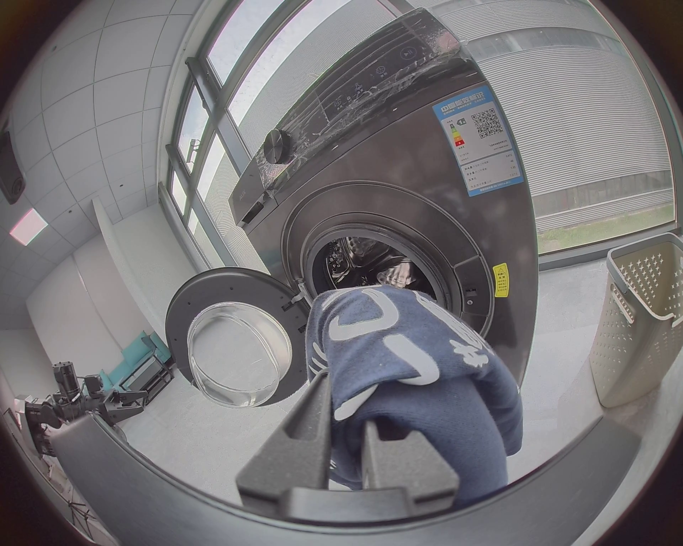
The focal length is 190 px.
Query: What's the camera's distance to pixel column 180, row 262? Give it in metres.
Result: 2.943
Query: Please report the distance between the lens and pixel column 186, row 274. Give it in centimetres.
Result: 299.5
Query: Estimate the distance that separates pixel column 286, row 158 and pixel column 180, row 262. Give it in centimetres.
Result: 413.0
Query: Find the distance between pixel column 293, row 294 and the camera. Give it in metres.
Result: 0.476
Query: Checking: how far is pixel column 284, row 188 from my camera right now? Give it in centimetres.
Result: 31.3
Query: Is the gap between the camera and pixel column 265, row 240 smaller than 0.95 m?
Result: yes
